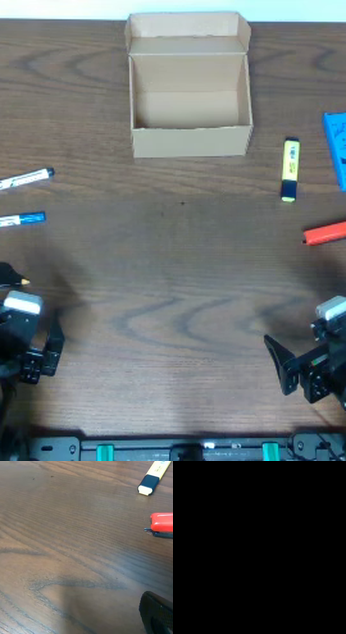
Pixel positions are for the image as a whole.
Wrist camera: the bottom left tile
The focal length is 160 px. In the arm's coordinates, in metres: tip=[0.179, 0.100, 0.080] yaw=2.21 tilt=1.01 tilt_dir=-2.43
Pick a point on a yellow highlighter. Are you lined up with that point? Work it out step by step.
Yellow highlighter: at (155, 474)
Spot straight below the gripper: (75, 623)
Error right in the image ≈ 0.144 m
Error up in the image ≈ 0.223 m
Image right, in the arm's axes = (cos(yaw), sin(yaw)) = (cos(2.21), sin(2.21)) = (-0.597, 0.803)
Image up, in the arm's axes = (-sin(yaw), cos(yaw)) = (-0.803, -0.597)
Move = error right × image right + error up × image up = 0.144 × (-0.597, 0.803) + 0.223 × (-0.803, -0.597) = (-0.265, -0.017) m
Target = tip + move = (0.179, 0.100) + (-0.265, -0.017) = (-0.086, 0.083) m
Length of the move = √((-0.265)² + (-0.017)²) = 0.266 m
Lined up (within 0.02 m)? 0.266 ≥ 0.02, so no
